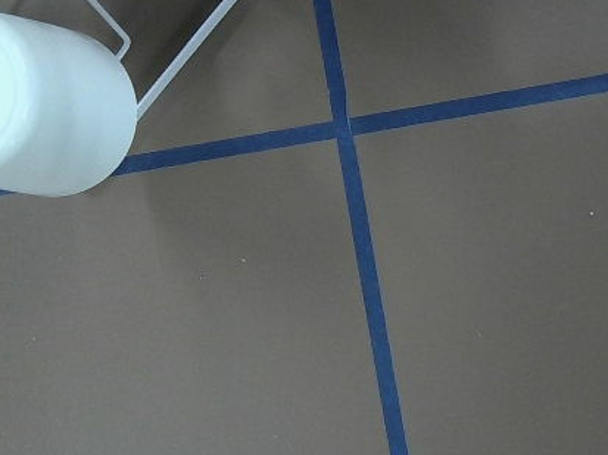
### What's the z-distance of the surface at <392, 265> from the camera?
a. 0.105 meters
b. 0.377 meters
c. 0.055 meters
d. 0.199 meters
b.

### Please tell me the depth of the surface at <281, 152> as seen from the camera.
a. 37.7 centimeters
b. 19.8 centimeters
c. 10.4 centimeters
a.

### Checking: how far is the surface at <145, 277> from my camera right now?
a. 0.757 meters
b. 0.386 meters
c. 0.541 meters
b.

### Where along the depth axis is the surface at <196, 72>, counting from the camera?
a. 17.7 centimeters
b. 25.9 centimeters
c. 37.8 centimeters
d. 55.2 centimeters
c.

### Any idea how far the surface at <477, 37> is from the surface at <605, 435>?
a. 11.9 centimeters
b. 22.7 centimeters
b.

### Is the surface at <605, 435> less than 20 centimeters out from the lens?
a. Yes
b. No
b.

